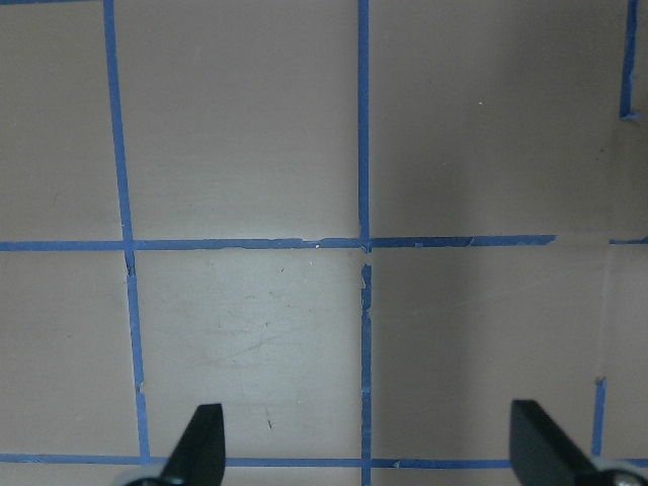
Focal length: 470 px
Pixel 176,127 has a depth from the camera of 17.9 in.
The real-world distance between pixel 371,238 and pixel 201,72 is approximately 8.9 in.
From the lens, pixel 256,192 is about 18.2 in away.
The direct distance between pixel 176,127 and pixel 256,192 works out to 3.9 in.
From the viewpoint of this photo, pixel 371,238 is 18.3 in away.
